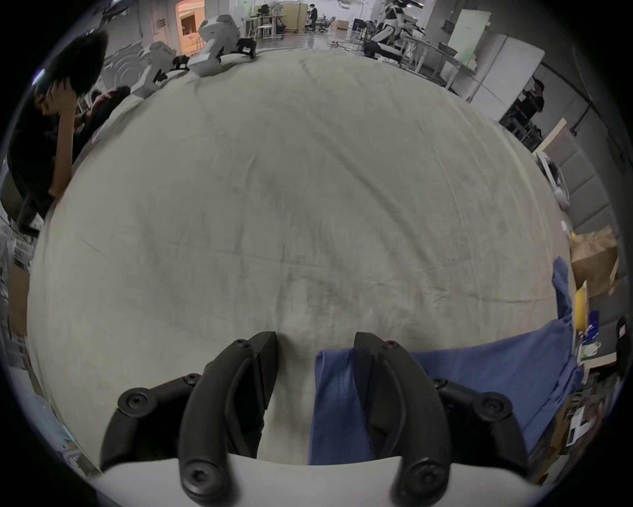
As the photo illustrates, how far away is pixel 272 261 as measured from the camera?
11.8 centimetres

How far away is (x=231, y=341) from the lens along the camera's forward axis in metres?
0.098

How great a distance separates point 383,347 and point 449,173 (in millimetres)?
212

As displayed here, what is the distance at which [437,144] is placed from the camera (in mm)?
197

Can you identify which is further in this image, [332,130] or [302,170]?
[332,130]

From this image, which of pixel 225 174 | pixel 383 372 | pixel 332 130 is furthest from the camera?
pixel 332 130

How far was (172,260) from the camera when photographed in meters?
0.110

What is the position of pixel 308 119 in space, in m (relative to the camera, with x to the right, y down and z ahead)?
(-0.009, -0.152, 0.177)

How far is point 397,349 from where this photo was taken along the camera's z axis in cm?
8.0

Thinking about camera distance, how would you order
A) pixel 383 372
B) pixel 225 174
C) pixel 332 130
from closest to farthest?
pixel 383 372
pixel 225 174
pixel 332 130

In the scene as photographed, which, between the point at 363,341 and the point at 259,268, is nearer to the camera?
the point at 363,341

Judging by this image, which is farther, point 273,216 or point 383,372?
point 273,216

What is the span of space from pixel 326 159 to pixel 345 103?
139mm

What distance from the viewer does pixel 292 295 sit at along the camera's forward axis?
0.367ft

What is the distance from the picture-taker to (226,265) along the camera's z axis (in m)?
0.114

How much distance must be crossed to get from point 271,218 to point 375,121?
7.47 inches

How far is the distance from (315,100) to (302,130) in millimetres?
87

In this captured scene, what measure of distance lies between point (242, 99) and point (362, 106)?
17.0 centimetres

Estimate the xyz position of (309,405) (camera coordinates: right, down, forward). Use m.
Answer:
(-0.005, 0.094, 0.092)

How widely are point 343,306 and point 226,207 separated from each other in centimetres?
10.9

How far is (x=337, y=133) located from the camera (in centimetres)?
17.2

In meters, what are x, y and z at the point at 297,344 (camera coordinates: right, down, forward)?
(-0.011, 0.053, 0.102)

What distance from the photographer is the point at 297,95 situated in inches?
7.96
